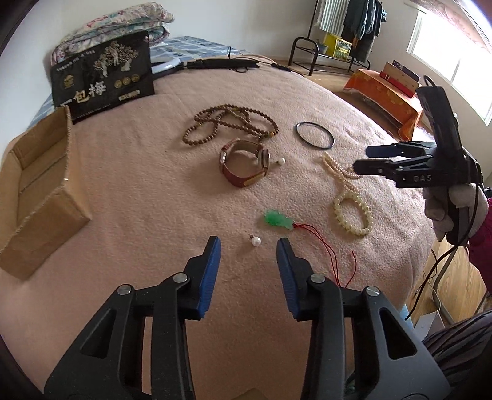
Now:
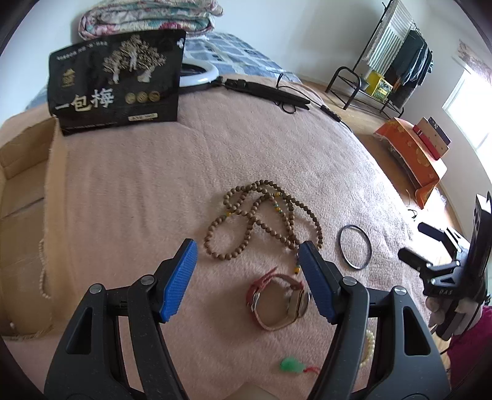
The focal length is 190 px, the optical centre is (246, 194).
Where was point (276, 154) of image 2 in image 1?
[232, 93]
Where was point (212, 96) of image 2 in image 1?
[178, 75]
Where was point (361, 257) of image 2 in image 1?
[323, 141]
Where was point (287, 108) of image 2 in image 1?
[239, 70]
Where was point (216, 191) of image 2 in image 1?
[188, 117]
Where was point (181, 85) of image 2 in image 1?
[153, 72]
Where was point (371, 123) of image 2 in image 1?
[340, 82]
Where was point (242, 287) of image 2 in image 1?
[215, 159]
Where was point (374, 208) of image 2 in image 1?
[330, 114]
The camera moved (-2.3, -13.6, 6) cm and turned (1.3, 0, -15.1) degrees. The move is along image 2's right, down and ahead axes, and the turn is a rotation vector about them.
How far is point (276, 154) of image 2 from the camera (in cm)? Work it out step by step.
In image 1: (232, 93)
Lens distortion: too large to triangulate
Depth by eye ≈ 29.3 cm
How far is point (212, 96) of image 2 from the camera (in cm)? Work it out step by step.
In image 1: (178, 75)
Lens distortion: too large to triangulate
Depth by eye ≈ 35.3 cm
